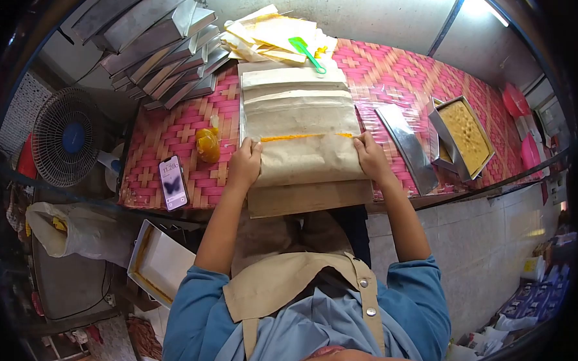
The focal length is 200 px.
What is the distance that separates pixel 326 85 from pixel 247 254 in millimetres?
513

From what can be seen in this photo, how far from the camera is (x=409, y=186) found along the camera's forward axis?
1.518ft

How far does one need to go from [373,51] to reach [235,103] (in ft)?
1.814

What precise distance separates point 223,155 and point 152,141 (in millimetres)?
264

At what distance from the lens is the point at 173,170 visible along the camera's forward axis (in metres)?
0.469

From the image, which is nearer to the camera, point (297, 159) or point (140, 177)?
point (297, 159)

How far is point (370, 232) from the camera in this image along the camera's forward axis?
3.640 feet

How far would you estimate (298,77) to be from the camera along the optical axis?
1.679 feet

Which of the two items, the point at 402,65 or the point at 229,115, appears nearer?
the point at 229,115

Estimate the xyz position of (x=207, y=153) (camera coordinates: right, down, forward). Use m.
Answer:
(-0.198, -0.067, 0.456)

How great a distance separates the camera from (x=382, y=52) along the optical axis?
594mm

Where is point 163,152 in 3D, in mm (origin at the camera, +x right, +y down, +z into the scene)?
(-364, -82, 493)

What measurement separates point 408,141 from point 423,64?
0.450 m

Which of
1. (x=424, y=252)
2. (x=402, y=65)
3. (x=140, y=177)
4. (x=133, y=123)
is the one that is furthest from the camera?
(x=402, y=65)

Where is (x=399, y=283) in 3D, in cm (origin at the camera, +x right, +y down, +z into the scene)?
(22.3, 20.4, 31.3)

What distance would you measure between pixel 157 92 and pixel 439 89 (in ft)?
3.224

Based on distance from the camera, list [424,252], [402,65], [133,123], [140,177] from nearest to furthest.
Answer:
[424,252] → [140,177] → [133,123] → [402,65]

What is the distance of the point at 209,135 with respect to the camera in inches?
17.84

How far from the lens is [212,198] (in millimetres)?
461

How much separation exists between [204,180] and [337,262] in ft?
1.216

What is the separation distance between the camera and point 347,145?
1.409 feet

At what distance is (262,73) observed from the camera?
50.6 cm
